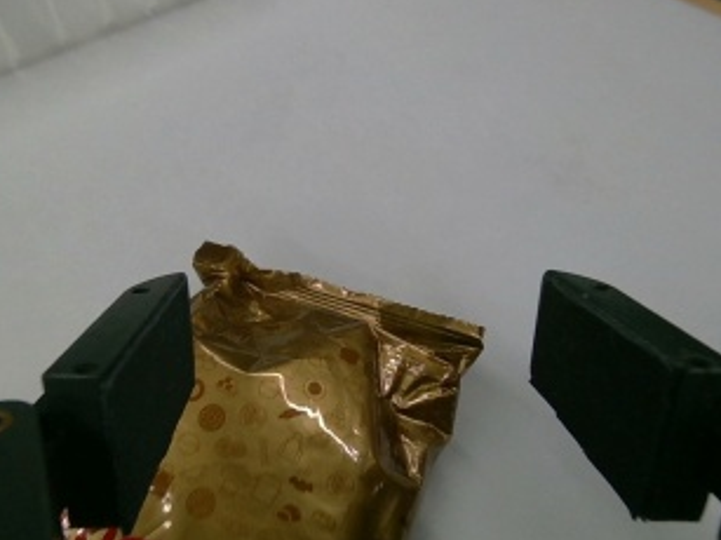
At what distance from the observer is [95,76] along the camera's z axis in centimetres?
24.0

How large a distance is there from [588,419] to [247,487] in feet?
0.244

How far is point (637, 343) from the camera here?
0.075m

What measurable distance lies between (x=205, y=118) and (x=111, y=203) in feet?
0.200

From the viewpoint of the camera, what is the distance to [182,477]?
0.105 metres

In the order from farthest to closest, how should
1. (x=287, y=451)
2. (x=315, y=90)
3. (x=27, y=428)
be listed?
(x=315, y=90), (x=287, y=451), (x=27, y=428)

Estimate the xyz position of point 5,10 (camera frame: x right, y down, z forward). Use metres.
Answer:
(-0.159, -0.117, 0.215)

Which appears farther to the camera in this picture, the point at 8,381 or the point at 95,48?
the point at 95,48

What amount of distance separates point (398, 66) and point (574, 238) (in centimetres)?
12.5

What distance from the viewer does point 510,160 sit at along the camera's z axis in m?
0.230

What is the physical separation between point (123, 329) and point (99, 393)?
0.014m

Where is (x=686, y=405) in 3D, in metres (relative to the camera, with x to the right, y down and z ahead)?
(0.042, 0.018, 0.069)

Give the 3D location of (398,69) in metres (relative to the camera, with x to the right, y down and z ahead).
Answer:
(0.019, -0.103, 0.262)

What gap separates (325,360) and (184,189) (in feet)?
0.364

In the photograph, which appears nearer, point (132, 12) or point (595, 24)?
point (132, 12)

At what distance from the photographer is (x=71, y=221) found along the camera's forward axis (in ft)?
0.624

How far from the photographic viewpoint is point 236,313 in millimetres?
137

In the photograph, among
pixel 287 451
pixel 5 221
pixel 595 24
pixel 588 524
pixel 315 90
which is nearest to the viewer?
pixel 287 451

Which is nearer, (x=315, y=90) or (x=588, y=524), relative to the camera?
(x=588, y=524)

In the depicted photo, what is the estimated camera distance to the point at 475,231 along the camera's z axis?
206 millimetres

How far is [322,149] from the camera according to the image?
0.224m

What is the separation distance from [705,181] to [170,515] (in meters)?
0.247

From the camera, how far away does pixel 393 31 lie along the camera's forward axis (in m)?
0.281
